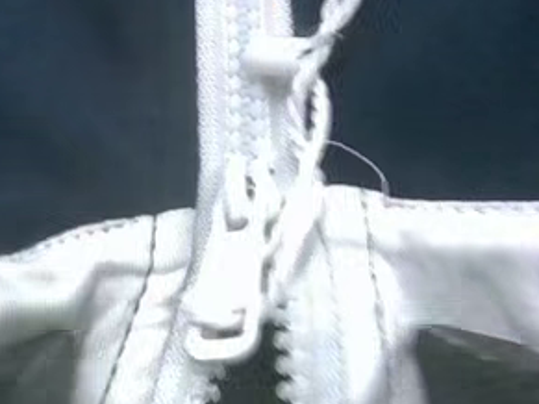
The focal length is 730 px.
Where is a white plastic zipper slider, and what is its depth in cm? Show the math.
Position in the image: (228, 295)
Edge pixels: (212, 362), (262, 162)
Span in pixels = √((262 − 212)² + (362 − 162)²) = 206 px
Actual span ≈ 3.0 cm
Depth = focal length × actual span / span in pixels = 730 × 3.0 / 206 = 10.6 cm
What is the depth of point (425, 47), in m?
0.104
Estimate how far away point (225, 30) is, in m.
0.108
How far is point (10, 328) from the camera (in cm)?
9.4
